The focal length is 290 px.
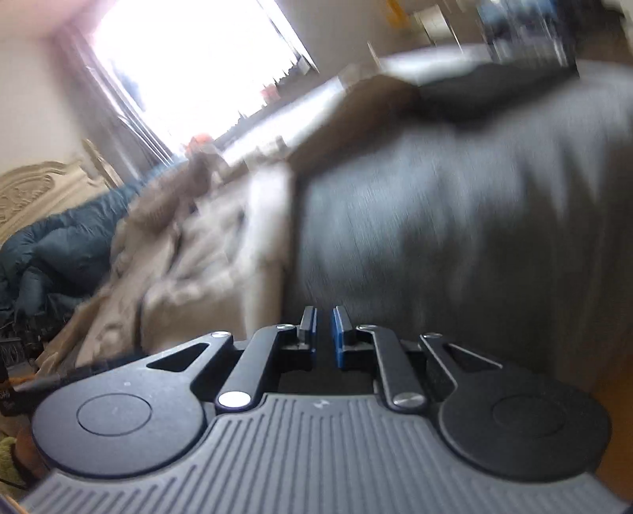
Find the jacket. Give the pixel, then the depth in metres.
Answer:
(222,245), 0.365 metres

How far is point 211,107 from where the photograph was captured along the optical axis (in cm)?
270.5

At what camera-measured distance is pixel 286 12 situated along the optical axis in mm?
1782

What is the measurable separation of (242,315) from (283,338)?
0.133 metres

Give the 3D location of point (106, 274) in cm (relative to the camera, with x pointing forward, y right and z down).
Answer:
(91.7, -82.5, 11.9)

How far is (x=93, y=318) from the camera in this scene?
49.6 cm

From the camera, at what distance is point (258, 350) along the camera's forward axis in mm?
79

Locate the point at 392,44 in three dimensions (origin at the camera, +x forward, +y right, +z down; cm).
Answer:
(190.7, 57.2, -157.5)

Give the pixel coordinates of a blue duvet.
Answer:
(59,245)

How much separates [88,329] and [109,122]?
2.207m

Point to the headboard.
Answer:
[32, 190]

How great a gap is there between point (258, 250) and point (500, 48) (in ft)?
1.876

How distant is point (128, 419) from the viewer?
0.139ft

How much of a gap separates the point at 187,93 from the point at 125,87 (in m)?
0.742

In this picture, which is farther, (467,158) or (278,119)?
(278,119)

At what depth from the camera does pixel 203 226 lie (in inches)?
19.43

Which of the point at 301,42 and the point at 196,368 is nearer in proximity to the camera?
the point at 196,368

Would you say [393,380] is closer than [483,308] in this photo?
Yes

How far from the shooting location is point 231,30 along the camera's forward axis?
2.295 metres

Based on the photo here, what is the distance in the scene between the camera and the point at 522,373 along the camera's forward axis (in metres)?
0.058
